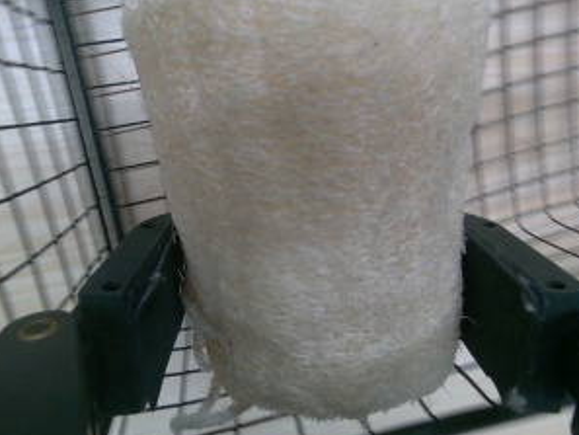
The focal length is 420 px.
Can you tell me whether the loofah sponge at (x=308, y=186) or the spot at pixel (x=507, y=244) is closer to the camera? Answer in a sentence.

From the camera's viewpoint, the closer of the loofah sponge at (x=308, y=186) and the spot at pixel (x=507, y=244) is the loofah sponge at (x=308, y=186).

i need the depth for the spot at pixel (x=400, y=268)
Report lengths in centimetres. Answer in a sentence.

From the lens, the spot at pixel (x=400, y=268) is about 5.8 cm away.

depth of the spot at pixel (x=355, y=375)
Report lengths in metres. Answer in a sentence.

The distance from the camera to the spot at pixel (x=355, y=375) is 0.063 m.

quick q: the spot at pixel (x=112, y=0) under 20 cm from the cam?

Yes.

